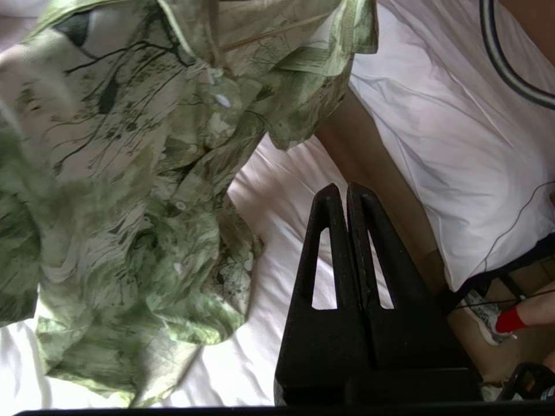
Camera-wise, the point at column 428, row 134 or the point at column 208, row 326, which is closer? the point at column 208, row 326
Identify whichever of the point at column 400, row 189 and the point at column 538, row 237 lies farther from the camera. the point at column 400, row 189
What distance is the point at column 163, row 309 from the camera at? 2.0 ft
